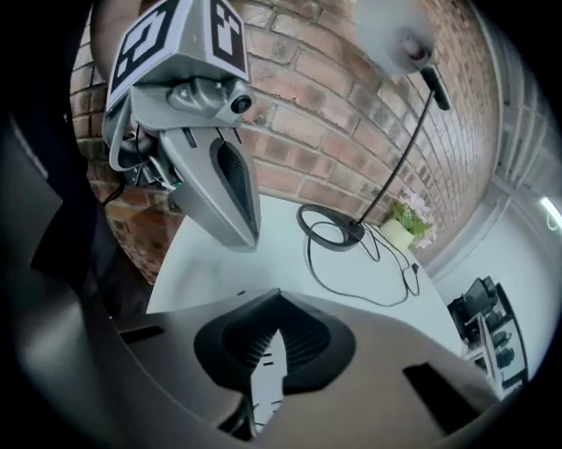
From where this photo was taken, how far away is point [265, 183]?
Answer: 296 millimeters
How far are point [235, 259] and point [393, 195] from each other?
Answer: 542 millimeters
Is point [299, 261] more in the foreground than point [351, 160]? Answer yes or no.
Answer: yes
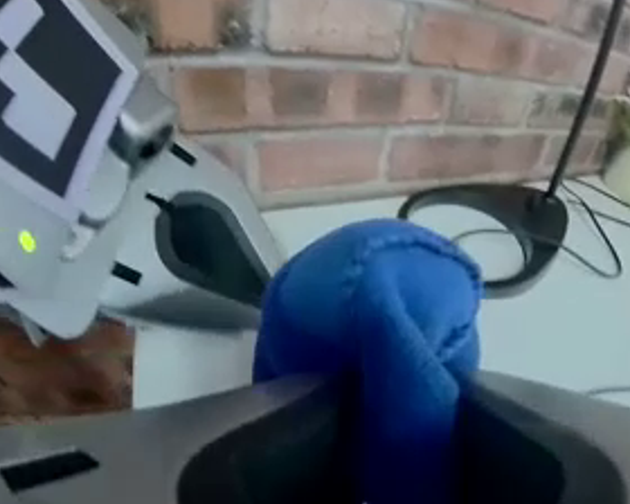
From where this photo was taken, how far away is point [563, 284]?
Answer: 250 millimeters
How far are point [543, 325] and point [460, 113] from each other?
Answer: 214 millimeters
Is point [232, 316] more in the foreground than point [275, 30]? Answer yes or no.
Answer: yes
